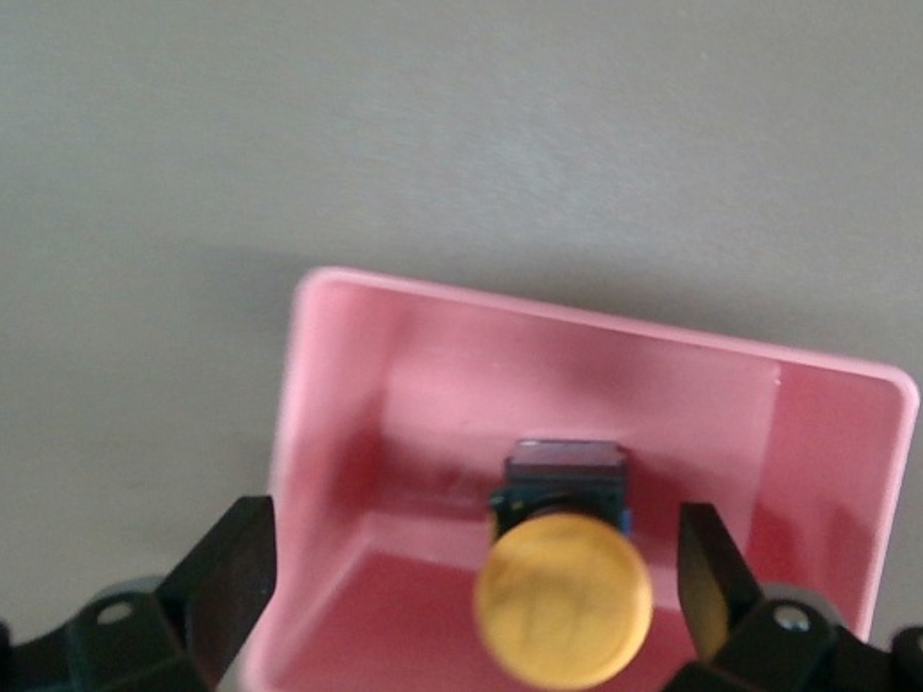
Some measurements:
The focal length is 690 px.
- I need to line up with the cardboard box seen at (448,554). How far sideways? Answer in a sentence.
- The camera can't see the cardboard box from here.
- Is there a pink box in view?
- Yes
